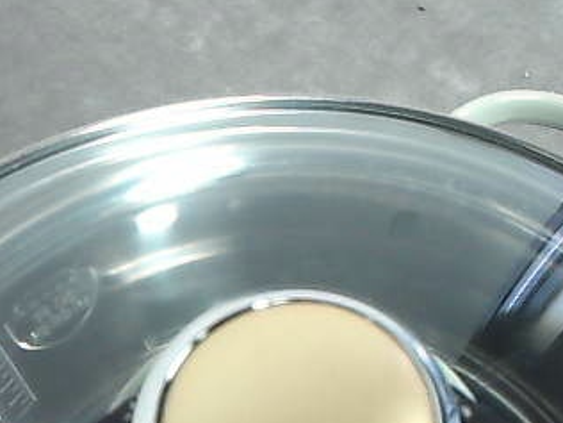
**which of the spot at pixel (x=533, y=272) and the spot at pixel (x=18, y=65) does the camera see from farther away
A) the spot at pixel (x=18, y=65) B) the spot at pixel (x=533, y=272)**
A

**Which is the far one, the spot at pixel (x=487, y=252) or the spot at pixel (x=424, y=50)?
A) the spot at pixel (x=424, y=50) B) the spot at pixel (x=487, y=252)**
A

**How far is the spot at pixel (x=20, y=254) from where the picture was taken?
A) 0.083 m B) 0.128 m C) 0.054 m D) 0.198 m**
D

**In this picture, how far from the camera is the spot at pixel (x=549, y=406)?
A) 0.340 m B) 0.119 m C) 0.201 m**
C

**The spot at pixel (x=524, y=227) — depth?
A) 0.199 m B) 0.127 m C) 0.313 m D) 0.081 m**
A

